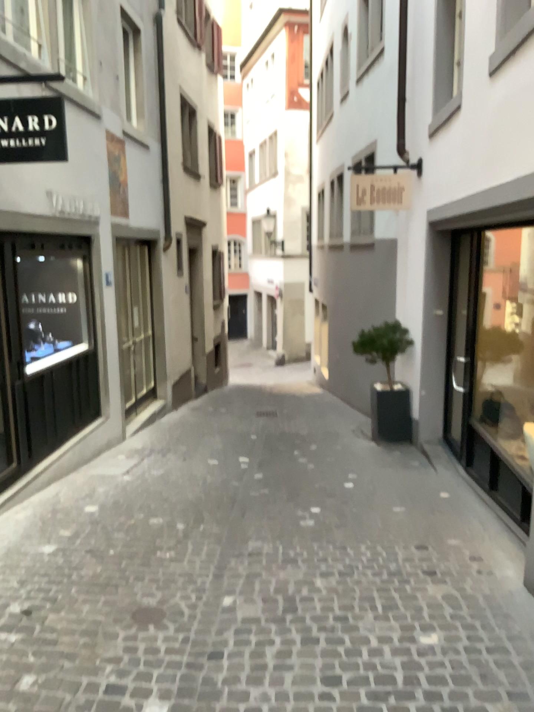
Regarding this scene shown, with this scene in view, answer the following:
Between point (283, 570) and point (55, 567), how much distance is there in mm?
1390

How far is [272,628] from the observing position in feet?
9.75

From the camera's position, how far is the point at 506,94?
367cm

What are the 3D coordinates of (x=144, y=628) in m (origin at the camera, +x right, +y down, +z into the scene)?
(-0.61, 1.36, 2.98)

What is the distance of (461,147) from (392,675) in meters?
3.48

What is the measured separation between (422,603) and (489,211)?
8.70 ft

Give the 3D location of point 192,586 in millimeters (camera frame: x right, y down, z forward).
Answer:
(-439, 1340, 3451)

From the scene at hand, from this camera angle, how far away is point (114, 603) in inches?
127

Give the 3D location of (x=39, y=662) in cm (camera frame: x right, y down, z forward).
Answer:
(-101, 136, 266)

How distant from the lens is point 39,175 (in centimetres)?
388

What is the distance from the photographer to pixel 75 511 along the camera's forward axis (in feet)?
15.3

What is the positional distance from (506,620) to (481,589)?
0.34 m

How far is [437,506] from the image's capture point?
4.77m

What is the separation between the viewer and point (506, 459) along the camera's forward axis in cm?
451

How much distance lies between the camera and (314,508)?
482 cm

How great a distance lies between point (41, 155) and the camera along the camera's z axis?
377 cm
